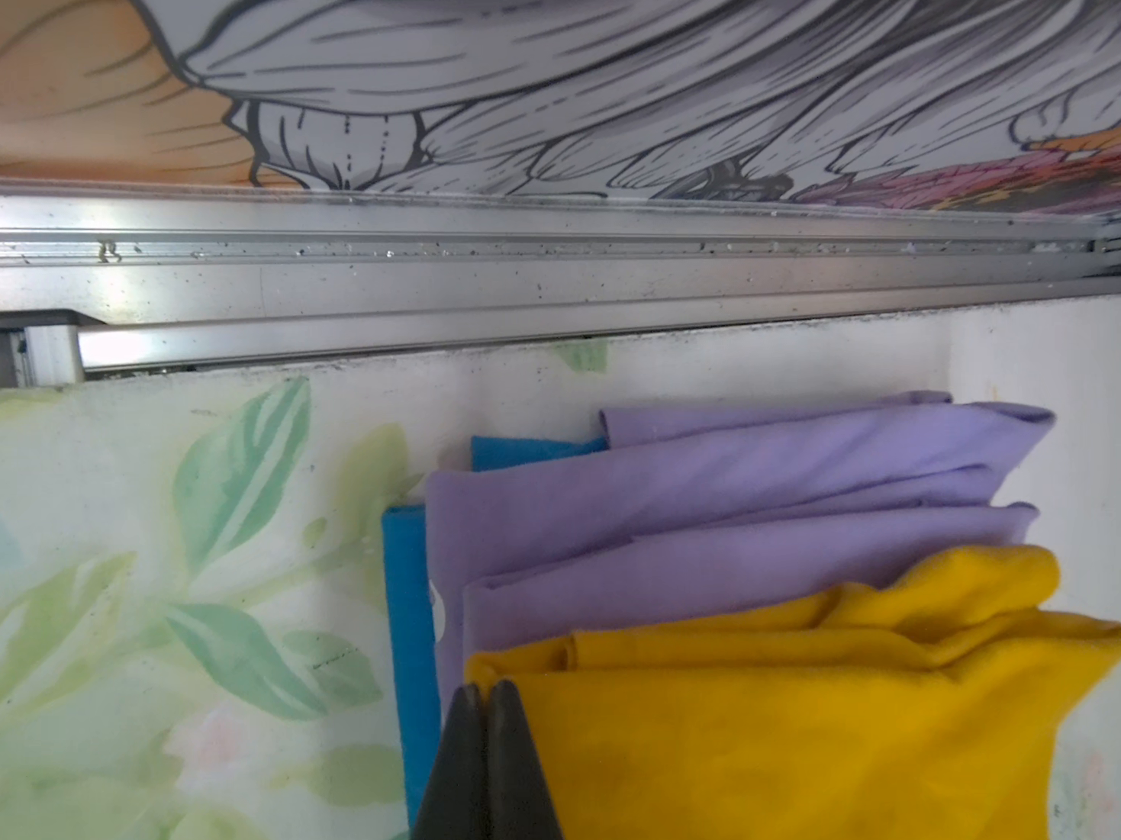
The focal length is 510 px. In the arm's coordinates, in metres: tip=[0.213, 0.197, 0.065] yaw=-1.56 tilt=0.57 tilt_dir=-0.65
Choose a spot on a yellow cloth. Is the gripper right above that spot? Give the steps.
Yellow cloth: at (818, 744)
Going straight down, the gripper lands at: (432, 645)
Error right in the picture ≈ 0.080 m
Error up in the picture ≈ -0.019 m
Picture right, in the arm's axes = (cos(yaw), sin(yaw)) = (cos(-1.56), sin(-1.56)) = (0.011, -1.000)
Picture up, in the arm's axes = (-sin(yaw), cos(yaw)) = (1.000, 0.011)
Move = error right × picture right + error up × picture up = 0.080 × (0.011, -1.000) + (-0.019) × (1.000, 0.011) = (-0.018, -0.080) m
Goal = tip + move = (0.213, 0.197) + (-0.018, -0.080) = (0.195, 0.117) m
Length of the move = √((-0.018)² + (-0.080)²) = 0.082 m
Lined up (within 0.02 m)? 0.082 ≥ 0.02, so no
